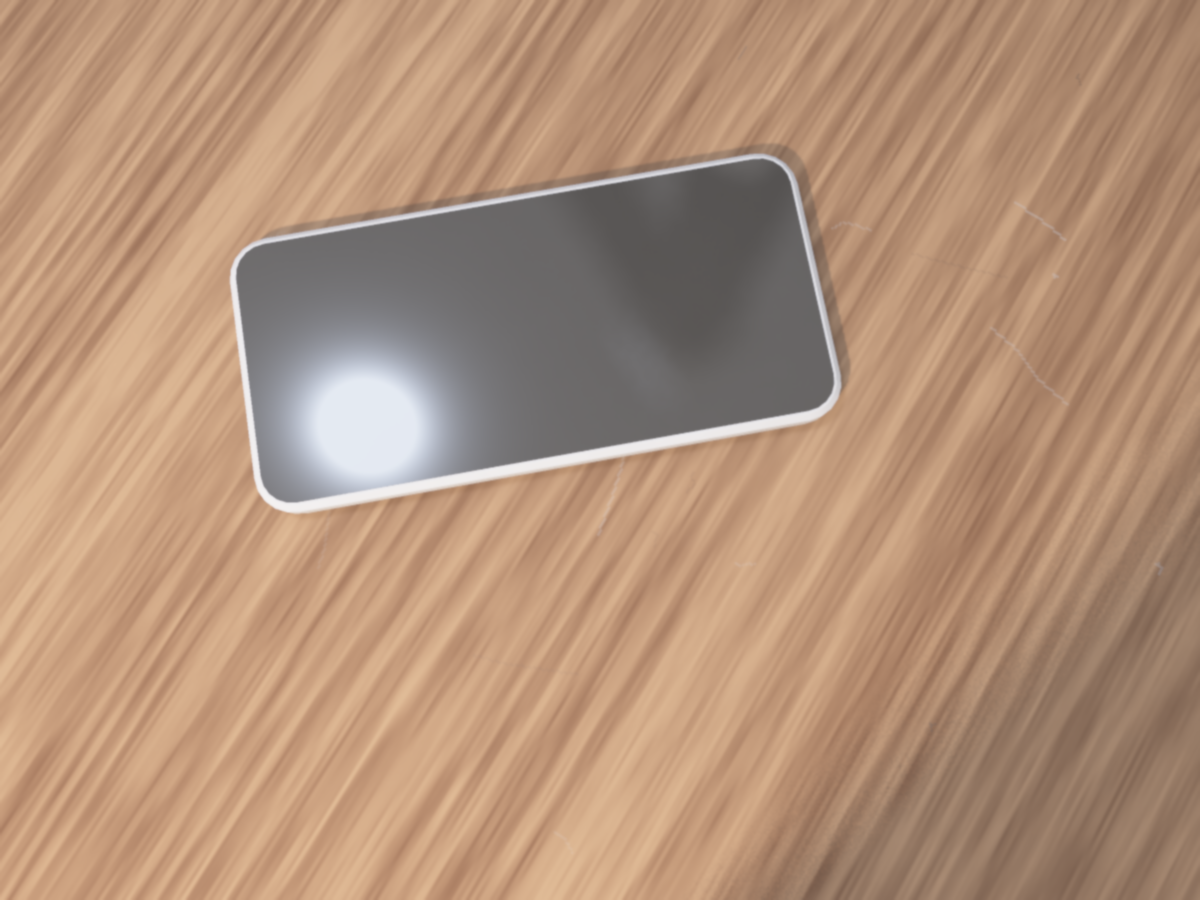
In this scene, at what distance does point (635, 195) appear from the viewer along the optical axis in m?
0.23

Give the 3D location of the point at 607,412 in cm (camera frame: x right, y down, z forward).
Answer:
(0.2, -0.9, 22.0)

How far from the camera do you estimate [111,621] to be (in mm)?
222

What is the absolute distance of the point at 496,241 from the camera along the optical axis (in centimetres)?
22.7

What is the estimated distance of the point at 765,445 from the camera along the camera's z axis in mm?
227

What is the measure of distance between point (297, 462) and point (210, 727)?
6.8cm

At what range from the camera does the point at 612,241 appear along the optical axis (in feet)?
0.74

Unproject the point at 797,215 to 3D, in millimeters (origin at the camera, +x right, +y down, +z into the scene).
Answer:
(50, -60, 228)

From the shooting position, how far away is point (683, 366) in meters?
0.22

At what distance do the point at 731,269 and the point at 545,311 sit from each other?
0.05m

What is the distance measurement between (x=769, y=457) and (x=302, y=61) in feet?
0.54

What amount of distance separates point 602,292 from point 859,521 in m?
0.09

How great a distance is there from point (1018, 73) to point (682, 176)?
0.322 ft

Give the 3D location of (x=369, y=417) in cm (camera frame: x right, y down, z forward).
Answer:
(-5.7, -0.8, 22.1)

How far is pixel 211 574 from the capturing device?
22.4 centimetres

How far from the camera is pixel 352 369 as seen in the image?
0.22 metres

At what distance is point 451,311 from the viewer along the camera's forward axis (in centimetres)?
22.5

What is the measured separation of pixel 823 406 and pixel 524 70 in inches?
4.79
